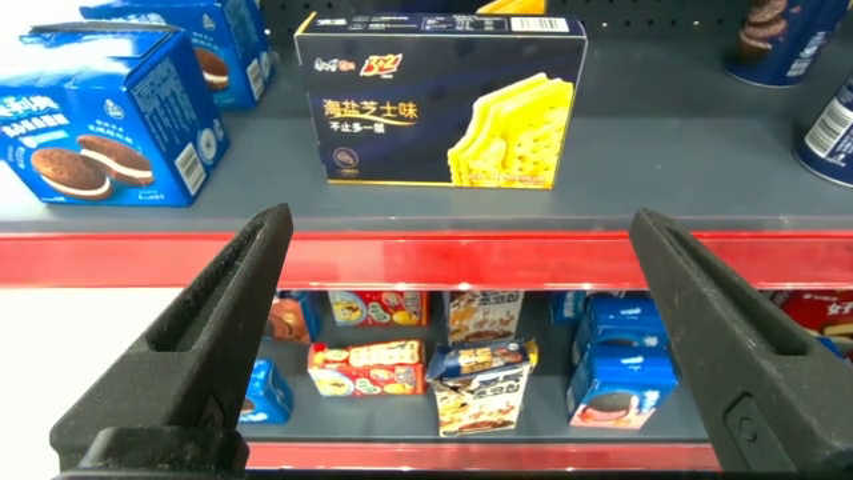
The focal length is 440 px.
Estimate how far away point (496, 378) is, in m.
0.510
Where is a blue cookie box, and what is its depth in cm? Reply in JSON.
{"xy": [108, 84], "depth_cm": 24.0}
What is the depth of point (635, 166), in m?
0.337
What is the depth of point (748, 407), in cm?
7.9
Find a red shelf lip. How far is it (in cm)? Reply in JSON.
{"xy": [368, 260], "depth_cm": 30.2}
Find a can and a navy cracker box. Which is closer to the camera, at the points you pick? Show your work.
Can: pixel (789, 27), depth ≈ 37.0 cm
Navy cracker box: pixel (443, 91), depth ≈ 26.6 cm
Compare the depths: 26.6 < 37.0
Answer: navy cracker box
